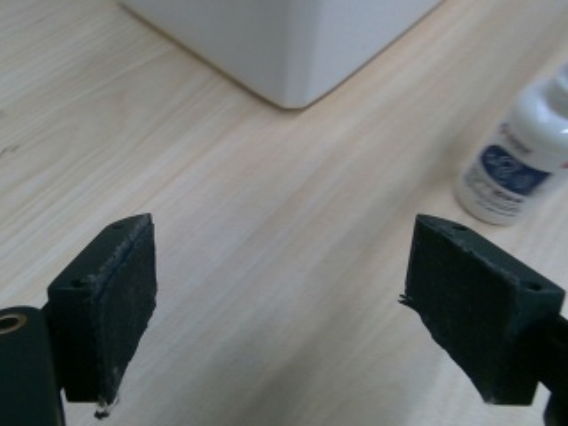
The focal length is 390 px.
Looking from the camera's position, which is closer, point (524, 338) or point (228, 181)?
point (524, 338)

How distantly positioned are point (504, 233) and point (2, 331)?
174 mm

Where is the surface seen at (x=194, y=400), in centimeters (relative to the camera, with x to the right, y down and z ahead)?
(-3.0, 6.3, 12.7)

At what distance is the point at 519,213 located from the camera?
15.7 cm

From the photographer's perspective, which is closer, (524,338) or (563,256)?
(524,338)

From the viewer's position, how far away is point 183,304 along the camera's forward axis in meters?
0.143

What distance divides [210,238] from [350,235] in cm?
5.8

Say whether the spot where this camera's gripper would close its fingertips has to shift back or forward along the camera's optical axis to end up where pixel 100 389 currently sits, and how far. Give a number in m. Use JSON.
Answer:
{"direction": "back", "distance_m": 0.047}

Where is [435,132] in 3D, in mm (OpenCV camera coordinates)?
(72, -39, 192)

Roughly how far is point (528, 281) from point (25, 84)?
0.779 ft

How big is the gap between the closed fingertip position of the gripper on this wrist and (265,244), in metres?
0.044

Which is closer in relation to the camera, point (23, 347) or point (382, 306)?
point (23, 347)

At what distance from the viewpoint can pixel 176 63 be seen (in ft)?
0.684

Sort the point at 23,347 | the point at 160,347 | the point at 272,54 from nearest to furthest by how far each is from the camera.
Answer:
the point at 23,347, the point at 160,347, the point at 272,54

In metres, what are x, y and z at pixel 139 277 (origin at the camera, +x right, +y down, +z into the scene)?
(-0.033, 0.015, 0.085)

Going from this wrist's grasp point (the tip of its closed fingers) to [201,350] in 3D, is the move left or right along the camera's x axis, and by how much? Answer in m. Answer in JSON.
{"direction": "left", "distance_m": 0.029}

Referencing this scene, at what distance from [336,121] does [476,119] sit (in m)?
0.069

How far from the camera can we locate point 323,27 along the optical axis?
150mm

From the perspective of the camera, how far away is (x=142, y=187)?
0.550 feet

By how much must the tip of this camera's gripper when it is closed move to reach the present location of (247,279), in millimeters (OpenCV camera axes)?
(-13, 18, 36)

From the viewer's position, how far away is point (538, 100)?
0.418ft

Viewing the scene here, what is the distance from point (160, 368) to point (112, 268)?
76 mm

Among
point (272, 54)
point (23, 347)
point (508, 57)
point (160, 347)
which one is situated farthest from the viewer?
point (508, 57)

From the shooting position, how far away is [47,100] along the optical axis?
0.192 m

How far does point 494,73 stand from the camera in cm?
21.7

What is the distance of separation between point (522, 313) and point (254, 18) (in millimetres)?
134

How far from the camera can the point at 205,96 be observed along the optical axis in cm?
19.7
